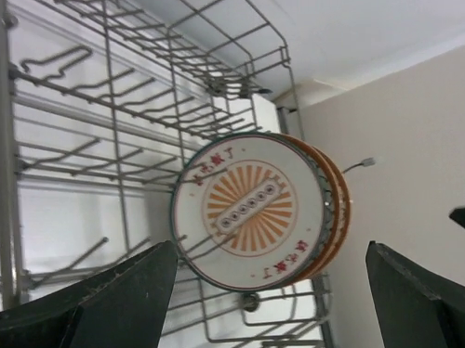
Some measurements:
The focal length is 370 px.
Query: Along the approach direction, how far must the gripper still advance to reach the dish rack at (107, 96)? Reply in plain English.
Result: The approach depth from the fingertips to the dish rack is about 0.285 meters.
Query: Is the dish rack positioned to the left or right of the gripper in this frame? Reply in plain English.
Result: Measured against the claw, the dish rack lies left.
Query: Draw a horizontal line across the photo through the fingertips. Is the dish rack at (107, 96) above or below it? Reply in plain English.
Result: The dish rack at (107, 96) appears above the fingertips in the photo.
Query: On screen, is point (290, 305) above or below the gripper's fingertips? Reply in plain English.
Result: In the picture, point (290, 305) is below the gripper's fingertips.
